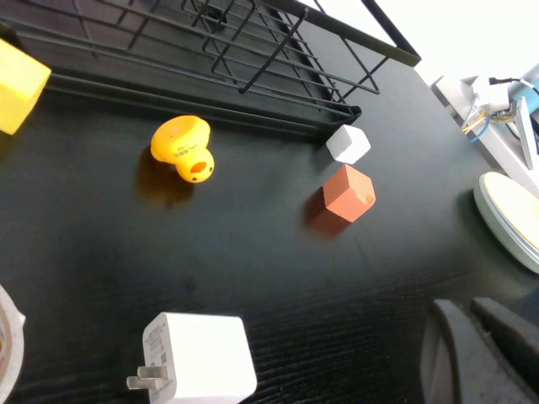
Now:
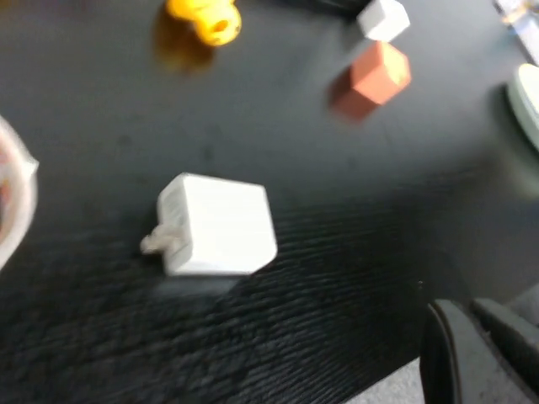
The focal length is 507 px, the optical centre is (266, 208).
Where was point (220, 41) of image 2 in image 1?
[198, 179]
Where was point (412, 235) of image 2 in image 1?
[394, 350]
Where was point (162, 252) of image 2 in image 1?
[145, 389]
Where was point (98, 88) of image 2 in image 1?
[85, 232]
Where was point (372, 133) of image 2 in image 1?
[347, 250]
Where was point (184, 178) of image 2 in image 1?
[167, 316]
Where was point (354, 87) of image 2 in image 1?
[327, 207]
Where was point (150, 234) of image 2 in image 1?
[133, 375]
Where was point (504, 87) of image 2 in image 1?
[471, 194]
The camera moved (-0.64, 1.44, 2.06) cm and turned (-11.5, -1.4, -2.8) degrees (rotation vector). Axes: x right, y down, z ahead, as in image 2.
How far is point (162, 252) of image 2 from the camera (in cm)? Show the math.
Same point in image 1: (145, 389)
Lens distortion: small
Corrected for the turn = (145, 389) rotated by (11.5, 1.4, 2.8) degrees = (158, 275)
Disparity in y = 275 - 252 = 23 px
Pixels from centre = 275 - 208 = 67 px
Depth = (focal length * move down - pixels from centre * move ahead) / disparity = (507 * 1.44 - 67 * 2.06) / 23 = (730.08 - 138.02) / 23 = 592.06 / 23 = 25.7 cm
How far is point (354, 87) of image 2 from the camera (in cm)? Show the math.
Same point in image 1: (327, 207)
Lens distortion: small
Corrected for the turn = (327, 207) rotated by (11.5, 1.4, 2.8) degrees = (344, 107)
Disparity in y = 107 - 87 = 20 px
Pixels from centre = 107 - 208 = -101 px
Depth = (focal length * move down - pixels from centre * move ahead) / disparity = (507 * 1.44 - (-101) * 2.06) / 20 = (730.08 - (-208.06)) / 20 = 938.14 / 20 = 46.9 cm
